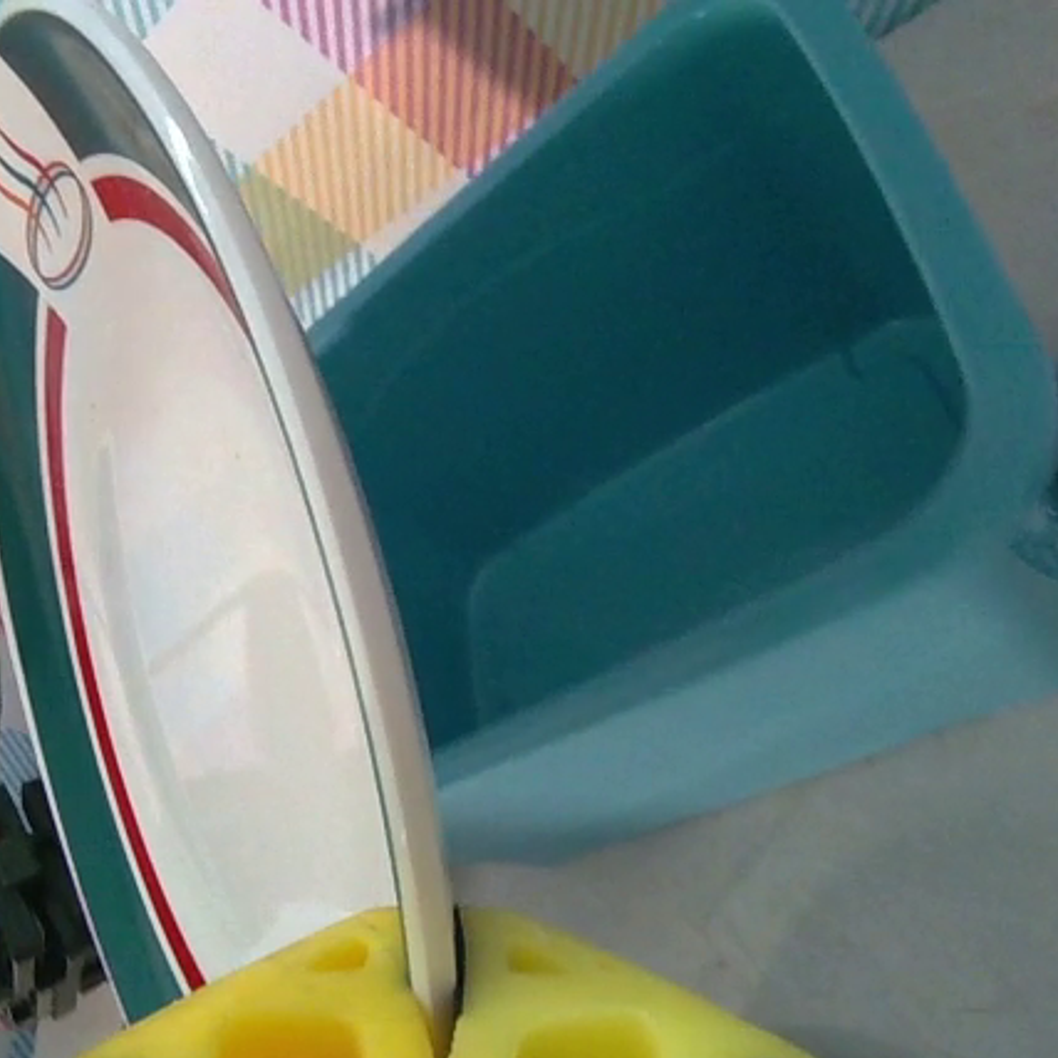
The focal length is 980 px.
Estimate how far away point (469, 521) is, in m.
0.505
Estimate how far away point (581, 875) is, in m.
0.464
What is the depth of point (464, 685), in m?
0.531
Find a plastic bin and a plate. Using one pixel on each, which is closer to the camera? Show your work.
Plastic bin: pixel (695, 397), depth ≈ 44.3 cm
Plate: pixel (211, 655), depth ≈ 16.5 cm
Comparison: 16.5 < 44.3
Answer: plate
